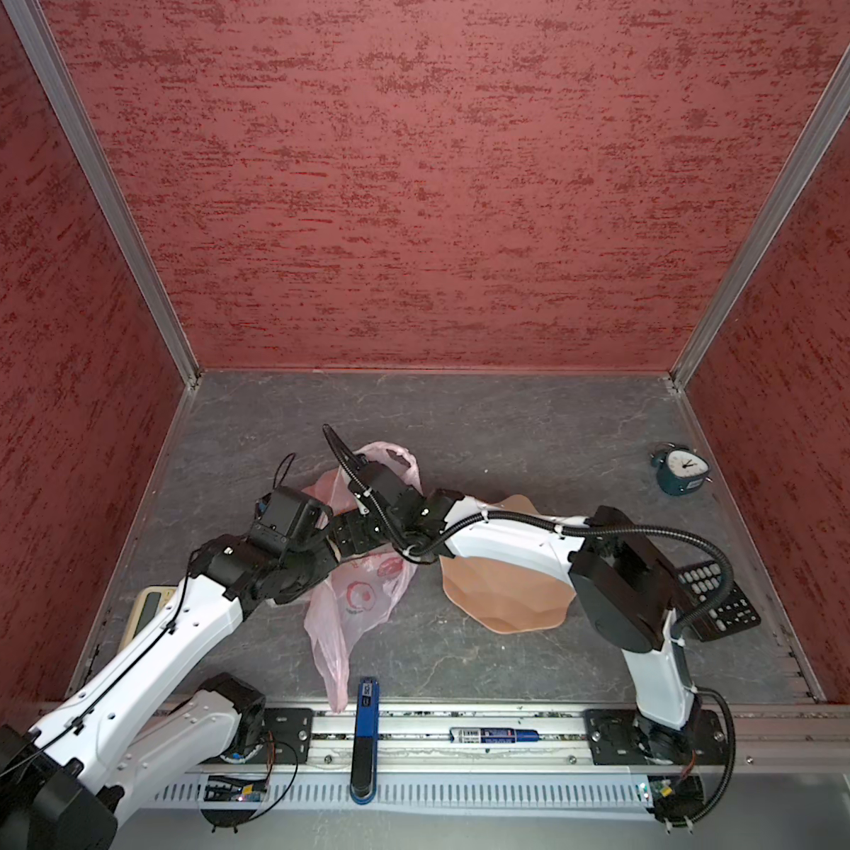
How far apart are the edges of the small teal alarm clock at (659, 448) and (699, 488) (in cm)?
10.4
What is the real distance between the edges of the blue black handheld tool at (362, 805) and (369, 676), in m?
0.156
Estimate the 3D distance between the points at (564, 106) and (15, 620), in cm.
112.3
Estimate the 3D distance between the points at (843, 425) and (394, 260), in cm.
82.0
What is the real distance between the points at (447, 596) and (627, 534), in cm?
37.9
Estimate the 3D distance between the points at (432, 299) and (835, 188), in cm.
70.8
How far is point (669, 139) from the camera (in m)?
0.857
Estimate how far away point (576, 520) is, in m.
0.546
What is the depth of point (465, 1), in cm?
71.0
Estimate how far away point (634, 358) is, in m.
1.248
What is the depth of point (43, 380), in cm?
77.9
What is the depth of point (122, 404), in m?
0.992
